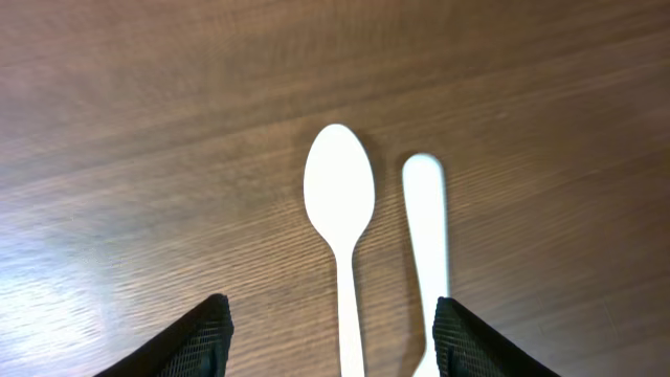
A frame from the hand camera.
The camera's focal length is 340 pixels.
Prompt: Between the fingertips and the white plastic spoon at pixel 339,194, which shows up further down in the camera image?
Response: The fingertips.

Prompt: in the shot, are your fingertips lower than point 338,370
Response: No.

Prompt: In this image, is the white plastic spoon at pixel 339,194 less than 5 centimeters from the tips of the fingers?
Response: No.

